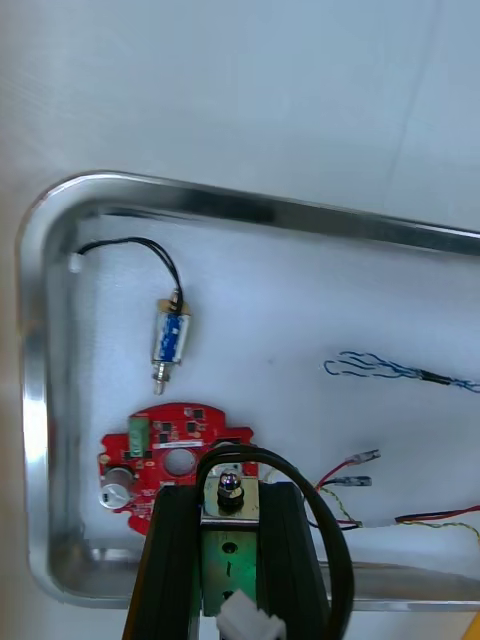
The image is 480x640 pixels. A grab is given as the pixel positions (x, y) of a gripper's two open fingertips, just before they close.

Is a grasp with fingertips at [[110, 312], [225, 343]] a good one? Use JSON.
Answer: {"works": true}

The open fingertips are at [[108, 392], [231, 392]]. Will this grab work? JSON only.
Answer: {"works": false, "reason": "misses"}

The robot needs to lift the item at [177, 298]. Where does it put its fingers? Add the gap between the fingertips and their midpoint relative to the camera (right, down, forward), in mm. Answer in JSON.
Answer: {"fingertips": [[131, 334], [206, 342]], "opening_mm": 38, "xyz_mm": [-31, 15, 201]}

